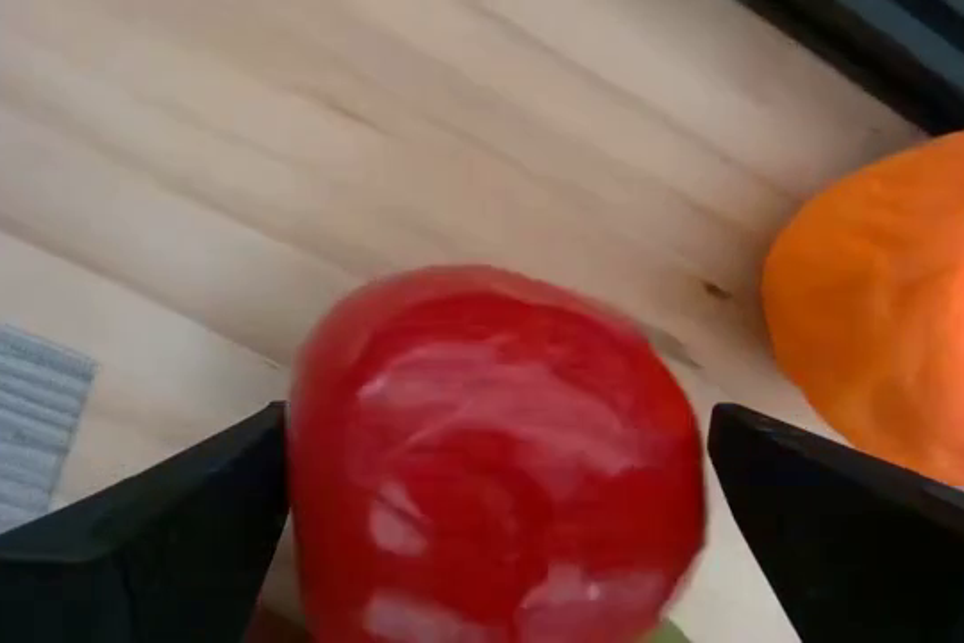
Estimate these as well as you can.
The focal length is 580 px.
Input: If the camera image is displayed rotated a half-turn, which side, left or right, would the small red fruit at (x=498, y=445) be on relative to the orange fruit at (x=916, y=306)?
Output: right
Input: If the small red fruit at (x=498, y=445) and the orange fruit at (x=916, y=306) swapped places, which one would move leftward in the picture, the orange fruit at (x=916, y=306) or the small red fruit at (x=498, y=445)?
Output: the orange fruit
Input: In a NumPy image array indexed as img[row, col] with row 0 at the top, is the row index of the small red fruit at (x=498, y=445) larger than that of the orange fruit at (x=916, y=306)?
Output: yes
